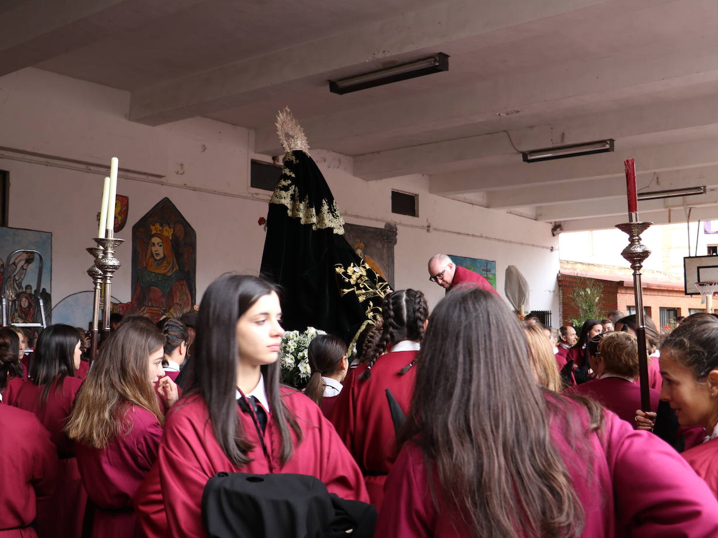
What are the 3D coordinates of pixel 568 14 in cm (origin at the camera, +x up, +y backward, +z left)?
(213, -609, -175)

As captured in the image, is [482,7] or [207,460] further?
[482,7]

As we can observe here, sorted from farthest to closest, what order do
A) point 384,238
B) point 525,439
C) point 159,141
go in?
point 384,238 > point 159,141 > point 525,439

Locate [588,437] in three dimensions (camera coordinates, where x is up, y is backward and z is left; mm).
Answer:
(-301, -1297, -410)

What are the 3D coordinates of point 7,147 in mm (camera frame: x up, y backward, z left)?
(1379, -8063, 3972)

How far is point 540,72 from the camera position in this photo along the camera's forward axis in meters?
8.64

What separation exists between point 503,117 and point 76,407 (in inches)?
332

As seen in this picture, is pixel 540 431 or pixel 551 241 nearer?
pixel 540 431

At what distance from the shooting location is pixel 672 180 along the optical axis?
13.4 metres

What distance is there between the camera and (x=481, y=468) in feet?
4.17

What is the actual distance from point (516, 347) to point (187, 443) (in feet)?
2.87

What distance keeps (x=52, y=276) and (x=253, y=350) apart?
7484 mm

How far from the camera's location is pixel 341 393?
3044mm

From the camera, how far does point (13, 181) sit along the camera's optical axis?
325 inches

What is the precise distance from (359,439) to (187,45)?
6151 millimetres

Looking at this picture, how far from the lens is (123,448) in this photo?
9.03 feet

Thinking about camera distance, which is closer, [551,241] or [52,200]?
[52,200]

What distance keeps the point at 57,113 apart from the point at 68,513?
6120mm

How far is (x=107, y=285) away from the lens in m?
2.60

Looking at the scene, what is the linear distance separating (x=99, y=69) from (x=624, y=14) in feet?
19.3

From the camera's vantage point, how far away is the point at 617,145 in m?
11.6

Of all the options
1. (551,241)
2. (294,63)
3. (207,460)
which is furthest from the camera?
(551,241)

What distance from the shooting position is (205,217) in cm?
1031
